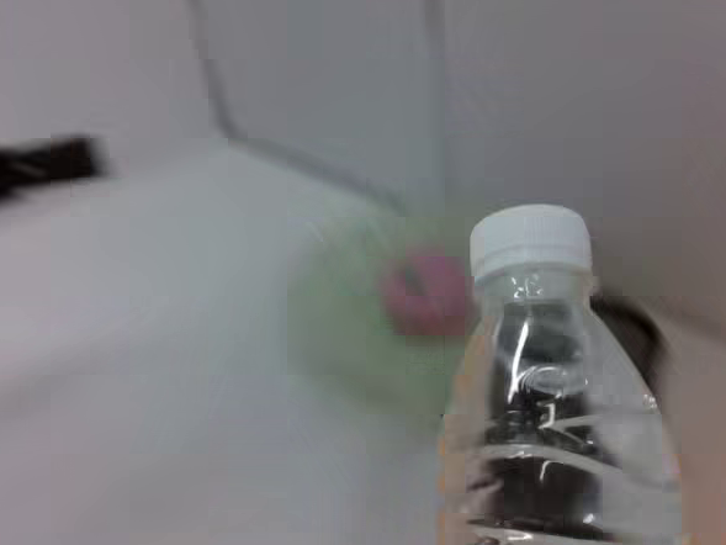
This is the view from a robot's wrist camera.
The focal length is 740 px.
Depth reading at the point at [398, 63] in inches? -> 25.2 inches
Can you estimate how far the point at [398, 63] is from the point at [429, 343] in inches? -> 10.3 inches
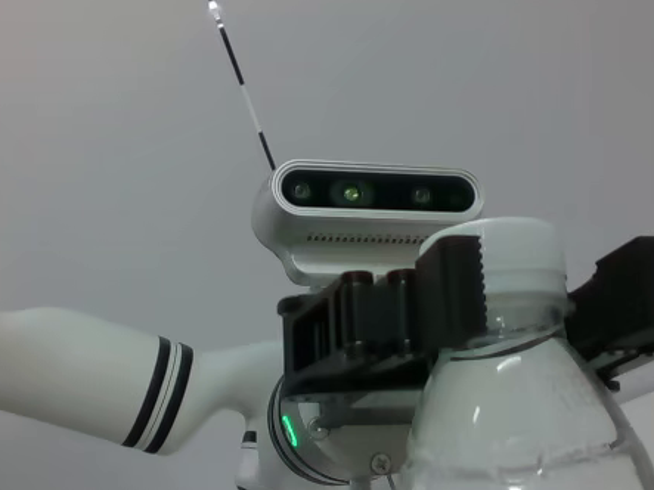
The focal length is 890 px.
Depth reading at the point at [83, 461] in inches? -> 31.9 inches
Can you estimate how far the point at [638, 415] is from the point at [12, 25] in inches? -> 25.5 inches
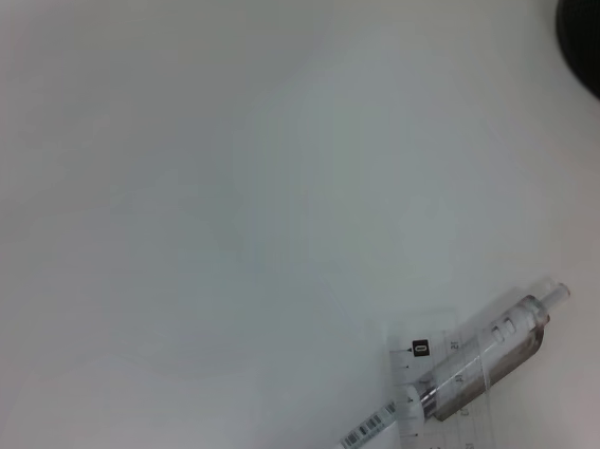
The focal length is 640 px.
Depth reading at the point at [327, 361] in inches? -> 8.2 inches
Can you estimate how far the point at [11, 307] is from the point at [555, 71] in inches? -> 8.3 inches
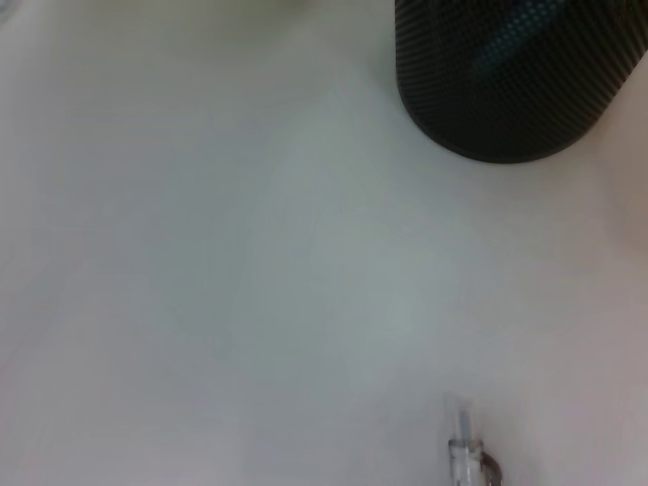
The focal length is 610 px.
Depth reading at the point at [198, 85] in inches? -> 9.5 inches
Can you estimate how far the point at [285, 408] is from the point at [326, 113] in inches? -> 4.3 inches
